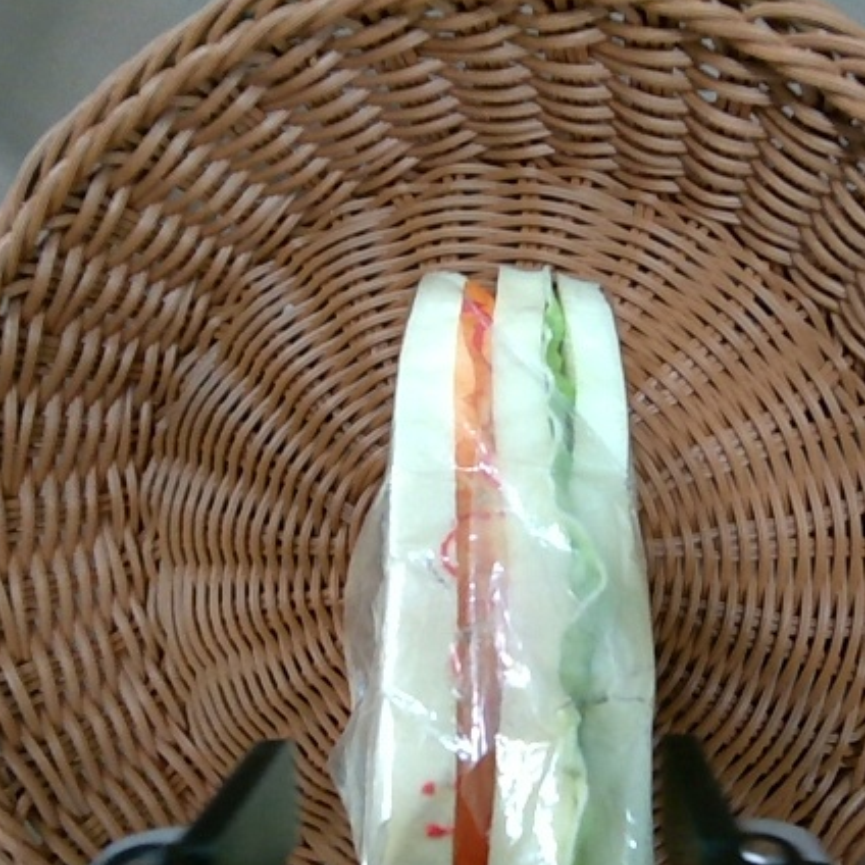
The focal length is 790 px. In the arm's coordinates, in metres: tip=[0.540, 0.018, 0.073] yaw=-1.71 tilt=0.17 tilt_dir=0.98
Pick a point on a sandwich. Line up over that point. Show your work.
Sandwich: pixel (502, 645)
Where the gripper would land: (469, 726)
Offset right in the picture ≈ 0.012 m
Offset up in the picture ≈ 0.025 m
Picture right, in the arm's axes = (cos(yaw), sin(yaw)) = (cos(-1.71), sin(-1.71)) = (-0.139, -0.990)
Picture up, in the arm's axes = (-sin(yaw), cos(yaw)) = (0.990, -0.139)
Move = offset right × picture right + offset up × picture up = 0.012 × (-0.139, -0.990) + 0.025 × (0.990, -0.139) = (0.023, -0.015) m
Goal = tip + move = (0.540, 0.018) + (0.023, -0.015) = (0.563, 0.003) m
Distance to move = √(0.023² + (-0.015)²) = 0.027 m
Lined up before the move (within 0.02 m)? 0.027 ≥ 0.02, so no
